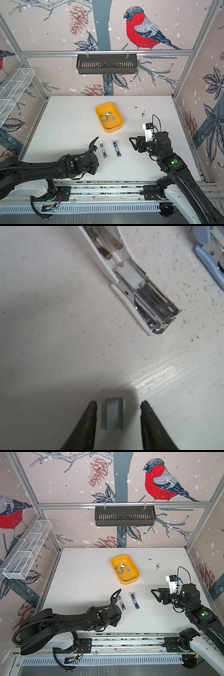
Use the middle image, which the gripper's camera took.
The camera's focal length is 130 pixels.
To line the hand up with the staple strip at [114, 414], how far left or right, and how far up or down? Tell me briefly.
Shift it 0.2 centimeters left and 0.6 centimeters down.
